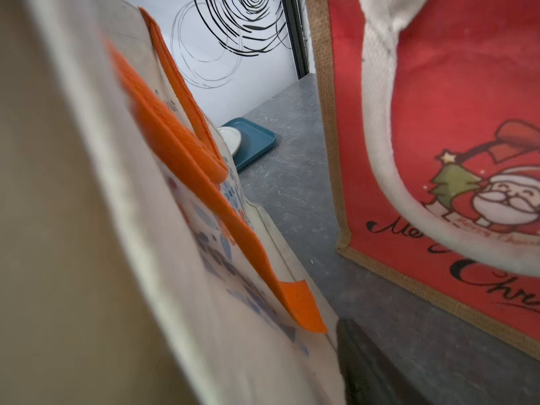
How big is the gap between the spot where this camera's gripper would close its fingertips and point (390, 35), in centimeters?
14.3

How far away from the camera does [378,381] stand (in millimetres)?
66

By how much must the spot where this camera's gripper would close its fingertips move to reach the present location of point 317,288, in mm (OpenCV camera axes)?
(57, 42, 167)

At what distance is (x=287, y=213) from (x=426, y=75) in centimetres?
24.9

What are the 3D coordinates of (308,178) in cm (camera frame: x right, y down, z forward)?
(6.6, -3.9, 39.5)

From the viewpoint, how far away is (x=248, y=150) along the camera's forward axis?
0.518 meters

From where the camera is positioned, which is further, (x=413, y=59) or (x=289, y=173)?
(x=289, y=173)

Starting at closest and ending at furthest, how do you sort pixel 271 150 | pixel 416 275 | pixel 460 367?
pixel 460 367, pixel 416 275, pixel 271 150

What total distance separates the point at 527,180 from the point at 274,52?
0.732 metres

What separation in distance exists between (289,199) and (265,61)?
1.737ft

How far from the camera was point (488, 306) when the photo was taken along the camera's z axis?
0.197 metres

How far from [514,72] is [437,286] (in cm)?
17.7

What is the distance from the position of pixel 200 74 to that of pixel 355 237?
0.600 metres

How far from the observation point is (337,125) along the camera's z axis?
0.189 m

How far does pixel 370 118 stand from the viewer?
13.9 centimetres

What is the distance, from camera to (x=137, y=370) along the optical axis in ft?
0.229

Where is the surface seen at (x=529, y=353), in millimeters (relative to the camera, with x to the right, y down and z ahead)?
(196, 106, 178)

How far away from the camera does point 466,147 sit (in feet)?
0.485

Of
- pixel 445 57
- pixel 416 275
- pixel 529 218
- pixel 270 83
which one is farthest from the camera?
pixel 270 83

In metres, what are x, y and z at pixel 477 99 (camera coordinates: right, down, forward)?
(0.114, -0.053, 0.128)

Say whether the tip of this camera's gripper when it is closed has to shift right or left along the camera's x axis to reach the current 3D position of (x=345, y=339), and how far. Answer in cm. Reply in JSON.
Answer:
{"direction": "right", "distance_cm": 3.2}

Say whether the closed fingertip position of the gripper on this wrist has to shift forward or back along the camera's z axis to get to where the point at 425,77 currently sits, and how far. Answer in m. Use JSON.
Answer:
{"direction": "forward", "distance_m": 0.034}

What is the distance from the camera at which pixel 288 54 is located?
0.739 metres

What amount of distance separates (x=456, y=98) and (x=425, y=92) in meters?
0.016

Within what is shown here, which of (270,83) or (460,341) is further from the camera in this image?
(270,83)

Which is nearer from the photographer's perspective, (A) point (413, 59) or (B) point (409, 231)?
(A) point (413, 59)

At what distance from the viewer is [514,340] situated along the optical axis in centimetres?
18.4
